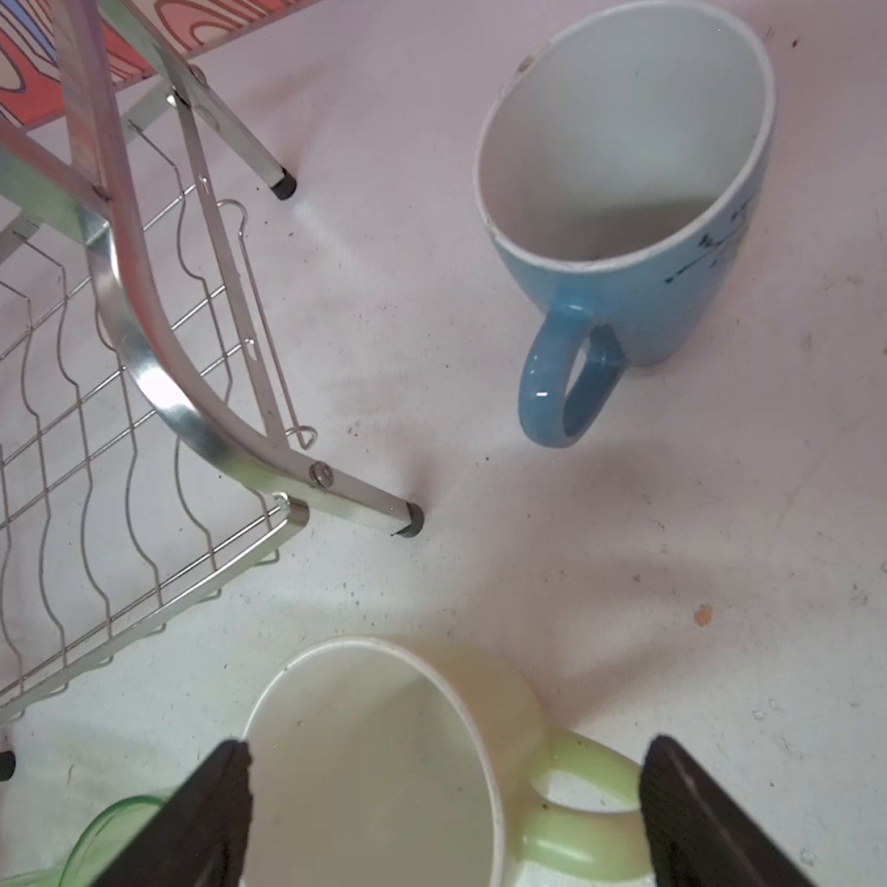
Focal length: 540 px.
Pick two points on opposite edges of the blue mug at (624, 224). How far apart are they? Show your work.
Real size ≈ 8.1 cm
Edges: (475, 175), (733, 261)
Apparent size = √((733 − 475)² + (261 − 175)²) = 272 px
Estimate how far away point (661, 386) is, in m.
0.234
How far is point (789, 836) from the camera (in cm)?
18.4
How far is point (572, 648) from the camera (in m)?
0.224
